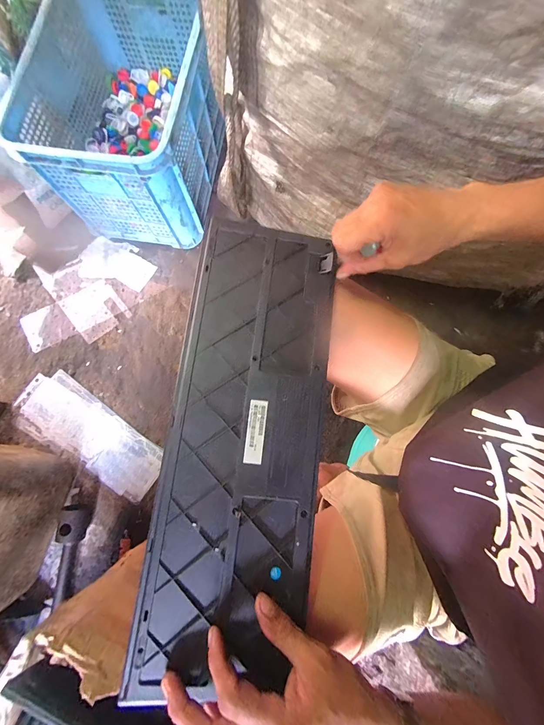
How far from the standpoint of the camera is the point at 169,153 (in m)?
0.607

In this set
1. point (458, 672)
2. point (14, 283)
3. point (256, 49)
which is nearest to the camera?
point (256, 49)

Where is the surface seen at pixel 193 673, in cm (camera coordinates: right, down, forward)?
(-6.5, 25.9, 24.7)

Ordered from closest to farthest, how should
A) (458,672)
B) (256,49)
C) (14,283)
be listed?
(256,49) < (458,672) < (14,283)

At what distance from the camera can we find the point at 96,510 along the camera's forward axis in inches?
27.86

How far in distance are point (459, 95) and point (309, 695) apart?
22.76 inches

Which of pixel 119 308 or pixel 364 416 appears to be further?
pixel 119 308

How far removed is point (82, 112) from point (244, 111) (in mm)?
509

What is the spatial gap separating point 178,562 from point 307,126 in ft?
1.963

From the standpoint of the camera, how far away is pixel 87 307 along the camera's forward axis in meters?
0.826

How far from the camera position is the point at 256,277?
318 millimetres

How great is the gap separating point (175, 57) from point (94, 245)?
55.7cm

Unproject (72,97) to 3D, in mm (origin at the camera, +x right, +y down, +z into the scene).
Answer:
(-493, -657, 734)

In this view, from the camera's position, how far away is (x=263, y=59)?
0.439 metres

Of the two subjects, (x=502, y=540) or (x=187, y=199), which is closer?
(x=502, y=540)

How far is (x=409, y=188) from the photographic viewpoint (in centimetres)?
27.9

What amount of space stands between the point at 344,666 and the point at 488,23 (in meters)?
0.579

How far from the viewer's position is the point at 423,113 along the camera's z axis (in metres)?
0.356

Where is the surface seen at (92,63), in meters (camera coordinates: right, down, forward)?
(-0.470, -0.786, 0.779)

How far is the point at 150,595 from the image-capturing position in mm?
250

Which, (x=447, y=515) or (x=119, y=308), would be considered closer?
(x=447, y=515)

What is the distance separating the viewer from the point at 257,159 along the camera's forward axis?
0.642m

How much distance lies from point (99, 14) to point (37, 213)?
0.503 meters
